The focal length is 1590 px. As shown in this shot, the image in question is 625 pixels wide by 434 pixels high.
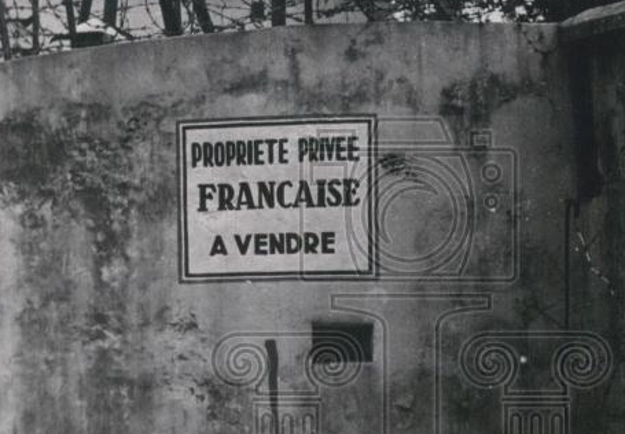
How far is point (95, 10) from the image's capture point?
969 centimetres

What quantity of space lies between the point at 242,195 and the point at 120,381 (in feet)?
3.97

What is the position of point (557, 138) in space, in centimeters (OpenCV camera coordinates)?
(133, -43, 859)

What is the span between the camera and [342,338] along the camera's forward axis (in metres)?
8.52

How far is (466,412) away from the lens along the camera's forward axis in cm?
848

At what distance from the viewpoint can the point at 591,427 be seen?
8439 millimetres

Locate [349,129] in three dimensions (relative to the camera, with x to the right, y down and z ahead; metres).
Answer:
(0.20, -0.47, 8.48)

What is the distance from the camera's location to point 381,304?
27.8 feet

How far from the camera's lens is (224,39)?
8.59 m

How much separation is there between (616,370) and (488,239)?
0.97 metres

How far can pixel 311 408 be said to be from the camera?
334 inches

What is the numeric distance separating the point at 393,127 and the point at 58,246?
1974mm

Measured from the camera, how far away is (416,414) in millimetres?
8470

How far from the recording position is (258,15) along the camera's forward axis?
29.3ft

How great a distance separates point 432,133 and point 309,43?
32.3 inches

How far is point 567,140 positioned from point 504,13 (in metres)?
1.56

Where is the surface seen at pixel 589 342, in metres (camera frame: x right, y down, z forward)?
(1.49, 0.68, 8.51)

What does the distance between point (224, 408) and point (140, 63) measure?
6.29 ft
